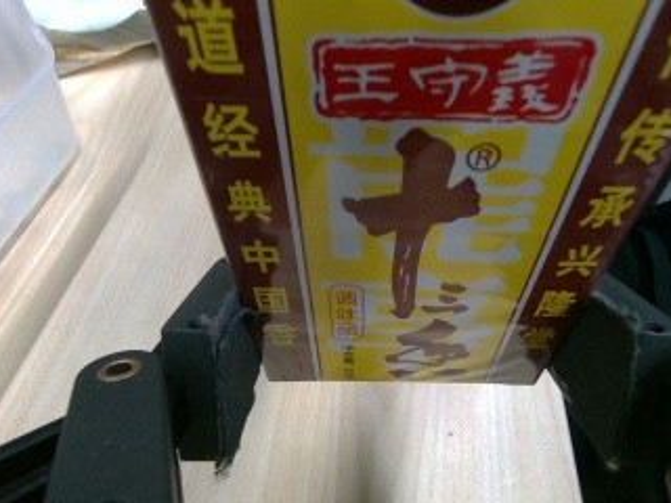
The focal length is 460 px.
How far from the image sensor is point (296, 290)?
0.075 meters

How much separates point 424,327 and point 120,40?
29.1 cm

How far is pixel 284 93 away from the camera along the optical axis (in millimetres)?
51

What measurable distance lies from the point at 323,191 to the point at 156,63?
27.1 cm

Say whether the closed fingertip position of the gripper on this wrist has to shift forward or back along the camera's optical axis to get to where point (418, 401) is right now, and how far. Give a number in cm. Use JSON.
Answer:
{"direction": "forward", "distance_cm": 5.5}

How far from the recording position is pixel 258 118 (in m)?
0.053

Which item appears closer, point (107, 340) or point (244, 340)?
point (244, 340)

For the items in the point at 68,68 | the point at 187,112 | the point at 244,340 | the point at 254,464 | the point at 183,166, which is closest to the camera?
the point at 187,112

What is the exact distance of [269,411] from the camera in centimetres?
16.2

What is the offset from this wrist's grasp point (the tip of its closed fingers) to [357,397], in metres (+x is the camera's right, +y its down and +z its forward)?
(-0.008, 0.046, 0.054)

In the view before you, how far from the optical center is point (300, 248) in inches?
2.70

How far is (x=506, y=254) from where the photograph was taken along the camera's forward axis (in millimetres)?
67

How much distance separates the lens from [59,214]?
0.682 ft

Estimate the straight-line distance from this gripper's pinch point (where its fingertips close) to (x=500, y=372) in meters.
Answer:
0.033

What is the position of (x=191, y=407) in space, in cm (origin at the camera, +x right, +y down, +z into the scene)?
(-2.2, 2.4, 7.1)

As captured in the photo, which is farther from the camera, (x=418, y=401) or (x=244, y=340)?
(x=418, y=401)

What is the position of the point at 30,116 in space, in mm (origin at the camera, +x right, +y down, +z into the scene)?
(-119, -53, 183)

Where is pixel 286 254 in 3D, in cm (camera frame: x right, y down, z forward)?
(-0.7, 0.0, 7.0)

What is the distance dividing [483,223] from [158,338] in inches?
5.80

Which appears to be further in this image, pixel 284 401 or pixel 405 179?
pixel 284 401

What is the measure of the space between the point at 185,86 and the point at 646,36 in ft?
0.158

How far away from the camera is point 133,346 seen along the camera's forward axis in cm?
17.3

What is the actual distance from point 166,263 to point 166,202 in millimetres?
35

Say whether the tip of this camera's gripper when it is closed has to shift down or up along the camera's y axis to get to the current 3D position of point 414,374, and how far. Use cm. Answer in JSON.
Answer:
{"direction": "down", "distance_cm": 1.8}

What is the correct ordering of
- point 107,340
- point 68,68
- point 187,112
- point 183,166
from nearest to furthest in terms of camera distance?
point 187,112 < point 107,340 < point 183,166 < point 68,68

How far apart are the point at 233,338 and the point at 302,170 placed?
0.105ft

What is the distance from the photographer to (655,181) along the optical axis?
55 millimetres
